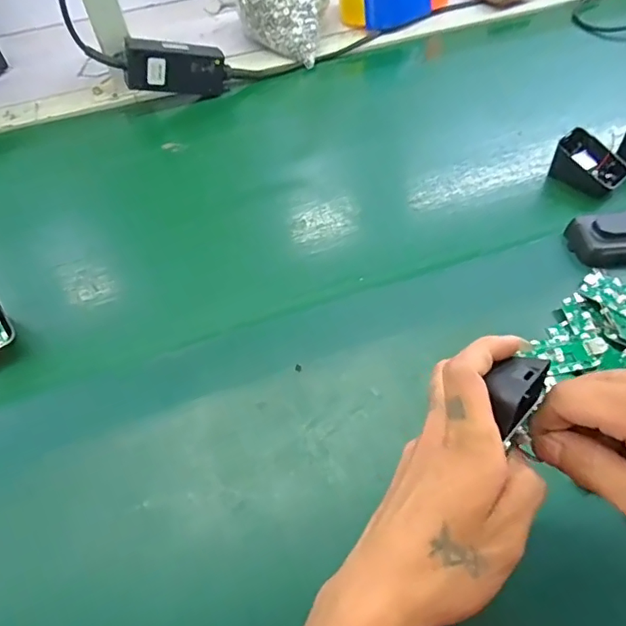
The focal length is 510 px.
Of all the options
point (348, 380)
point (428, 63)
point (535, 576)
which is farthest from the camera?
point (428, 63)

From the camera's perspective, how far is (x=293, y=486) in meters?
0.347

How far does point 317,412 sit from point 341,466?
4.3 cm

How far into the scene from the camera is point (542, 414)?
259 mm

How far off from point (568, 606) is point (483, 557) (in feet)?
0.460

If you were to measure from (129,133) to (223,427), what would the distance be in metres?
0.476

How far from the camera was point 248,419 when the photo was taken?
1.236 ft

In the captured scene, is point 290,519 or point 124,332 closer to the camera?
point 290,519

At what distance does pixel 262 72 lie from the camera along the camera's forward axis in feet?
2.201

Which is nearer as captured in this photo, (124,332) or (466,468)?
(466,468)

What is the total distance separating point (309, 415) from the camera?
1.230 feet

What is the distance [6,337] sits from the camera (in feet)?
1.368

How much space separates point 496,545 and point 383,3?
0.722 m

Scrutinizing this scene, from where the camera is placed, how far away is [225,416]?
37.7 cm

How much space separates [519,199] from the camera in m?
0.532

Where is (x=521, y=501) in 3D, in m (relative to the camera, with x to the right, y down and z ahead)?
(0.096, 0.087, 0.234)

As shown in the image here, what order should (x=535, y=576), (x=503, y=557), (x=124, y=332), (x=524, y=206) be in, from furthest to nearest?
(x=124, y=332)
(x=524, y=206)
(x=535, y=576)
(x=503, y=557)

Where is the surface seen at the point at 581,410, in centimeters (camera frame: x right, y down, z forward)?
(12.4, 4.5, 23.6)

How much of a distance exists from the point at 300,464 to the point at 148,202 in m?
0.476

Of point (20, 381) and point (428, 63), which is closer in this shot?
point (20, 381)

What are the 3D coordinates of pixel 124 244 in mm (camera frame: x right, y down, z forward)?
(-256, -92, 691)

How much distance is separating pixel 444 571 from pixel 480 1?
2.669 ft

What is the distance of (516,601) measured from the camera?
1.042 feet
